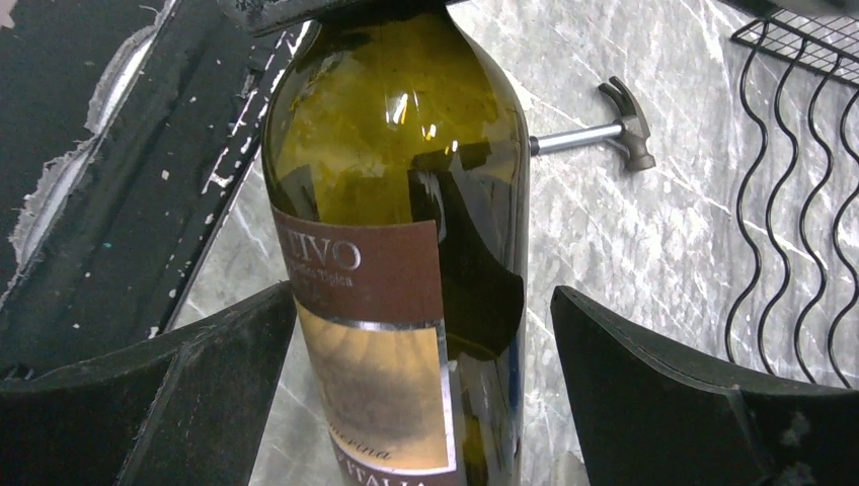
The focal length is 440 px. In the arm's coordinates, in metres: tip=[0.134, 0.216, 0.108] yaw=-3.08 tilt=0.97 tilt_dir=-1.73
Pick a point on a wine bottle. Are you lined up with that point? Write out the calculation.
Wine bottle: pixel (395, 142)
Going straight down, the gripper lands at: (420, 296)
Offset right in the image ≈ -0.019 m
Offset up in the image ≈ 0.037 m
Image right, in the arm's axes = (cos(yaw), sin(yaw)) = (cos(-3.08), sin(-3.08)) = (-0.998, -0.062)
Image up, in the arm's axes = (-sin(yaw), cos(yaw)) = (0.062, -0.998)
Move = offset right × image right + offset up × image up = -0.019 × (-0.998, -0.062) + 0.037 × (0.062, -0.998) = (0.021, -0.036) m
Target = tip + move = (0.134, 0.216) + (0.021, -0.036) = (0.155, 0.180) m
Length of the move = √(0.021² + (-0.036)²) = 0.042 m
Lined up (within 0.02 m)? 0.042 ≥ 0.02, so no
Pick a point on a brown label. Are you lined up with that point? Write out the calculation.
Brown label: pixel (359, 267)
Going straight down, the gripper lands at: (420, 296)
Offset right in the image ≈ -0.026 m
Offset up in the image ≈ 0.009 m
Image right, in the arm's axes = (cos(yaw), sin(yaw)) = (cos(-3.08), sin(-3.08)) = (-0.998, -0.062)
Image up, in the arm's axes = (-sin(yaw), cos(yaw)) = (0.062, -0.998)
Move = offset right × image right + offset up × image up = -0.026 × (-0.998, -0.062) + 0.009 × (0.062, -0.998) = (0.027, -0.007) m
Target = tip + move = (0.134, 0.216) + (0.027, -0.007) = (0.161, 0.209) m
Length of the move = √(0.027² + (-0.007)²) = 0.028 m
Lined up (within 0.02 m)? 0.028 ≥ 0.02, so no
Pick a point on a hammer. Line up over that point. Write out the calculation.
Hammer: pixel (627, 131)
Going straight down, the gripper lands at: (420, 296)
Offset right in the image ≈ 0.164 m
Offset up in the image ≈ 0.100 m
Image right, in the arm's axes = (cos(yaw), sin(yaw)) = (cos(-3.08), sin(-3.08)) = (-0.998, -0.062)
Image up, in the arm's axes = (-sin(yaw), cos(yaw)) = (0.062, -0.998)
Move = offset right × image right + offset up × image up = 0.164 × (-0.998, -0.062) + 0.100 × (0.062, -0.998) = (-0.157, -0.110) m
Target = tip + move = (0.134, 0.216) + (-0.157, -0.110) = (-0.023, 0.106) m
Length of the move = √((-0.157)² + (-0.110)²) = 0.192 m
Lined up before moving (within 0.02 m)? 0.192 ≥ 0.02, so no
